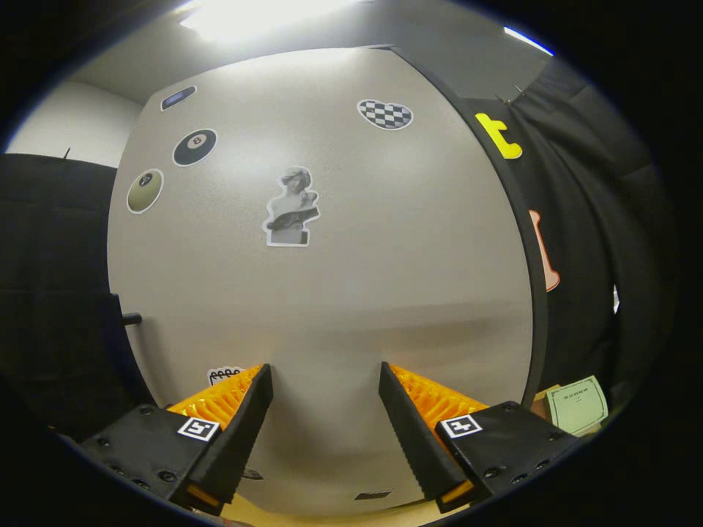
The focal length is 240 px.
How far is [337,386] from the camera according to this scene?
0.138 meters

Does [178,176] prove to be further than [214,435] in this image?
Yes

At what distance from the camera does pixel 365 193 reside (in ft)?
0.532

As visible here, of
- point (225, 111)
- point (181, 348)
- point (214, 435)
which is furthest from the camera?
point (225, 111)

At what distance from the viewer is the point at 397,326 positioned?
0.149 meters

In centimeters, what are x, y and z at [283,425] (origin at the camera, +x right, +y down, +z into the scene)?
(-4.4, 13.3, 12.6)

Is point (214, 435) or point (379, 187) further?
point (379, 187)

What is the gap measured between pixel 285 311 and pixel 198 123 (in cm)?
22.2

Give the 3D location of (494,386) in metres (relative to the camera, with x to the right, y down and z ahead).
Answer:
(0.127, 0.116, 0.149)

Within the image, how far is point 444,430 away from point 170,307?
18.4cm

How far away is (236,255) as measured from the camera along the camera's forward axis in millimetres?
144

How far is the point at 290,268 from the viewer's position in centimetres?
14.7

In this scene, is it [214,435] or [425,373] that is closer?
[214,435]

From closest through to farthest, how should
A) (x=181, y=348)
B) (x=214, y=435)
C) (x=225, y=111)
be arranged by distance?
(x=214, y=435), (x=181, y=348), (x=225, y=111)

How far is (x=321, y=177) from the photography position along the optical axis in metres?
0.160

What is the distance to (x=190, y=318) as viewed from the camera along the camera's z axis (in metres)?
0.132

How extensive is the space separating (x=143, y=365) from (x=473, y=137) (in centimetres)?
39.3

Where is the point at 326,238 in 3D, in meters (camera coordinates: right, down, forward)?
(-0.016, -0.018, 0.153)

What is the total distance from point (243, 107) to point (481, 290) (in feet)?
0.931

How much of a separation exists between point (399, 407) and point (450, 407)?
0.030 m

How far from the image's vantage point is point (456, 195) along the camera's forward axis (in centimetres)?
17.3

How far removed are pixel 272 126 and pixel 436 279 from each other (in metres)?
0.193

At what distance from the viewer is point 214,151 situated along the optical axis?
154 millimetres
